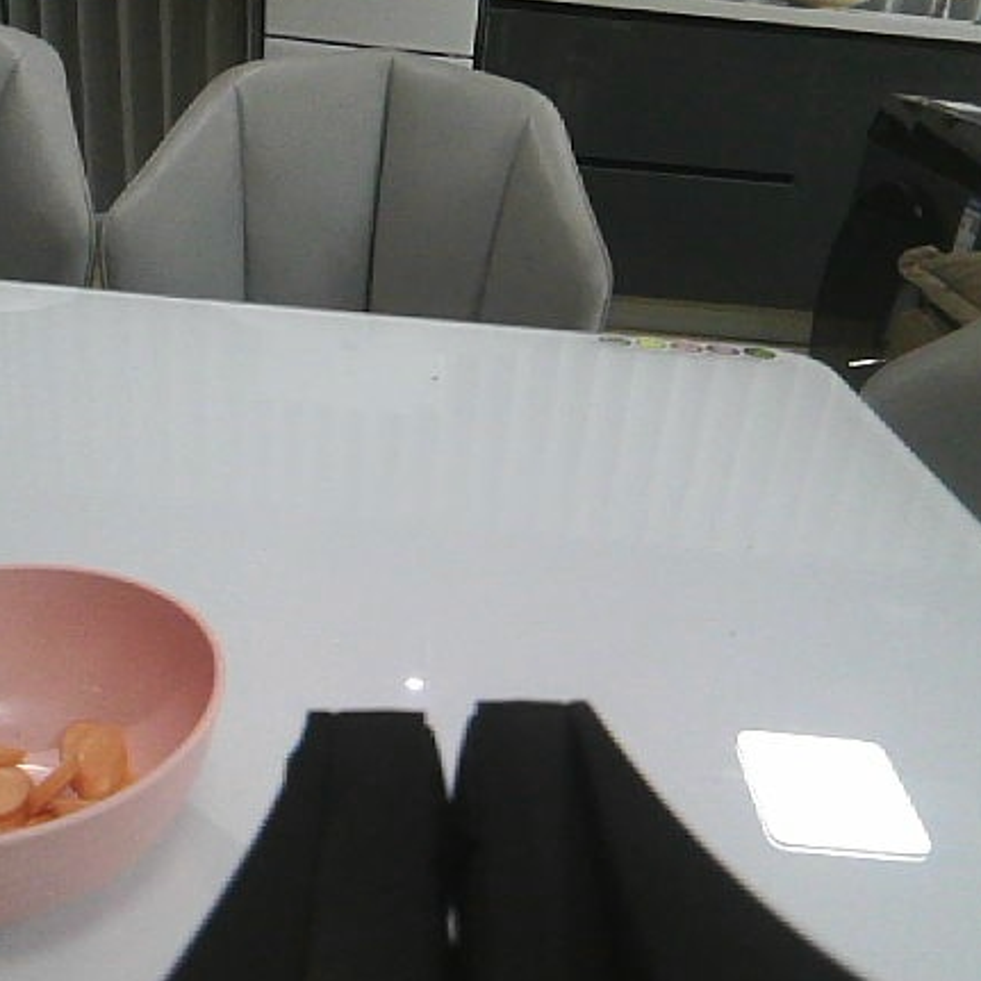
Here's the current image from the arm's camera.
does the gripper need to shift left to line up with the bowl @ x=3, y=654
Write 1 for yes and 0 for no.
1
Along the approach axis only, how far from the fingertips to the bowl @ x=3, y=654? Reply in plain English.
Along the gripper's pointing direction, the bowl @ x=3, y=654 lies ahead of the fingertips by 22.9 centimeters.
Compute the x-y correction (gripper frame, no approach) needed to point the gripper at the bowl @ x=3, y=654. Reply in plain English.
The in-plane displacement from the gripper axis to the bowl @ x=3, y=654 amounts to 14.3 centimeters left and 11.1 centimeters down.
